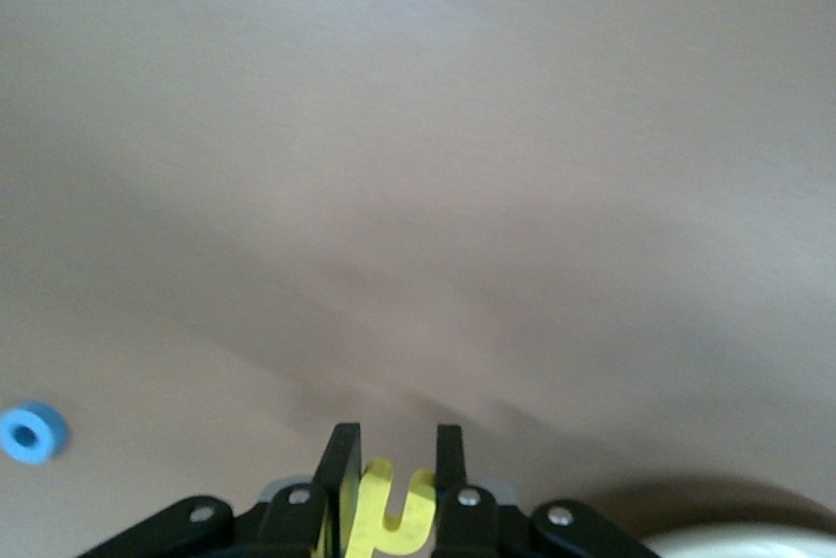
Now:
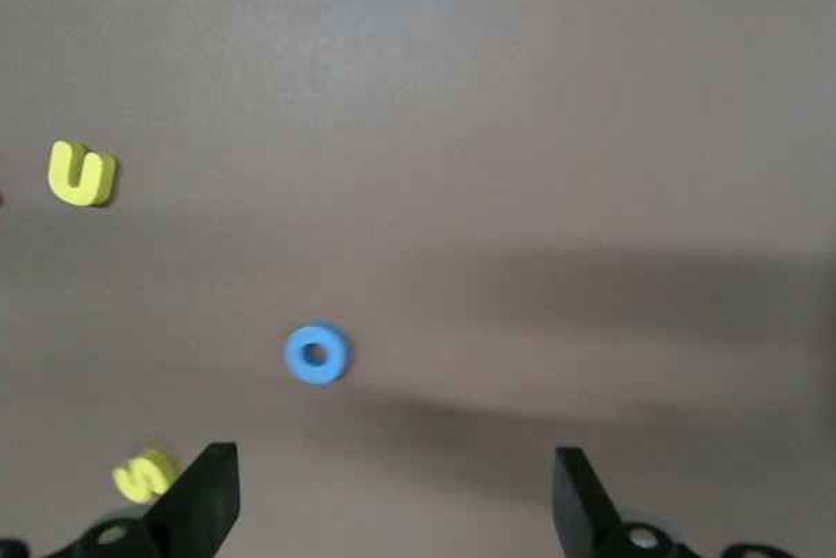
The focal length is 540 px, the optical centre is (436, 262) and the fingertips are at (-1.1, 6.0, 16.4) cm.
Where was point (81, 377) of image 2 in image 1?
out of view
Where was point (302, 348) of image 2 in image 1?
[13, 428]
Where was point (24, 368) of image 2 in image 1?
out of view
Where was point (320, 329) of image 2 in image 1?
[33, 414]
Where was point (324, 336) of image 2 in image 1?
[37, 420]
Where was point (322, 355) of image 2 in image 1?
[33, 438]
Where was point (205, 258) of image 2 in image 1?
out of view
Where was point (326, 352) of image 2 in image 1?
[40, 434]
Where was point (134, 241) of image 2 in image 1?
out of view
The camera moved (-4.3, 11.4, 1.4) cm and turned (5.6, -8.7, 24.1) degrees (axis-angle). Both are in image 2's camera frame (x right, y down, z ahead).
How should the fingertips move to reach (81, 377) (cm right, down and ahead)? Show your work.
Match in image 1: out of view, so can't triangulate
Depth by eye: about 24.8 cm
Right of the camera: about -16.5 cm
Down from the camera: about 5.4 cm
From the fingertips = (right, down, depth) - fingertips = (-16.5, 5.4, 24.8) - (-1.1, 6.0, 16.4) = (-15.4, -0.6, 8.4) cm
Between the fingers? no
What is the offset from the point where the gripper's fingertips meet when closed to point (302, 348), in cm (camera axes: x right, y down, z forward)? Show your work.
Match in image 1: (13, 428)
Lens distortion: small
Without the rotation = (13, 428) rotated by (-5.6, 8.7, -24.1) degrees = (220, 606)
Disparity in y = 606 - 348 = 258 px
Pixels from centre = 606 - 262 = 344 px
Depth = (focal length * move down - pixels from centre * move ahead) / disparity = (540 * 11.4 - 344 * 1.4) / 258 = (6156 - 481.6) / 258 = 5674.4 / 258 = 22.0 cm
Right of the camera = (x - centre x) * depth / focal length = (302 - 436) * 22.0 / 540 = -5.5 cm
Down from the camera = (y - centre y) * depth / focal length = (348 - 262) * 22.0 / 540 = 3.5 cm
From the fingertips = (right, down, depth) - fingertips = (-5.5, 3.5, 22.0) - (-1.1, 6.0, 16.4) = (-4.4, -2.5, 5.6) cm
Between the fingers? no
